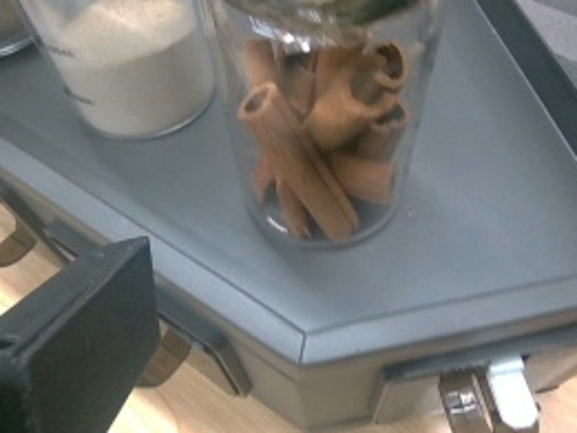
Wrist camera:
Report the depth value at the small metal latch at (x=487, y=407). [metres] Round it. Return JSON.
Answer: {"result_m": 0.15}
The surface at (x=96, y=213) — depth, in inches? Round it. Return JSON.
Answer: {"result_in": 6}
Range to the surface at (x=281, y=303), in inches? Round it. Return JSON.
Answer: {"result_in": 6}
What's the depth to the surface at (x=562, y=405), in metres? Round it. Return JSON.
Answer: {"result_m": 0.23}
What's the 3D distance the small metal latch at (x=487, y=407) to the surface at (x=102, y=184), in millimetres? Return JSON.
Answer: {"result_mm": 151}
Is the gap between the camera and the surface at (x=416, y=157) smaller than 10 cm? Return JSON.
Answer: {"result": false}
